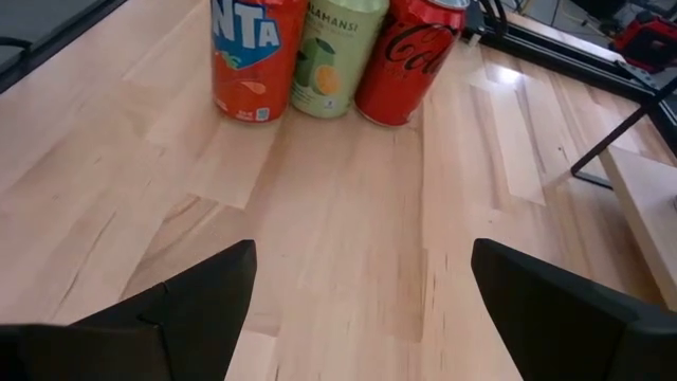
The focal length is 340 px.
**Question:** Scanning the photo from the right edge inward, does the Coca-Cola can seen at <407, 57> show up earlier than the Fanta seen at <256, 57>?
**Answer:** yes

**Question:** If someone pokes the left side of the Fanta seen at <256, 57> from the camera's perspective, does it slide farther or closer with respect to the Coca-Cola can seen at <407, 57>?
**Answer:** closer

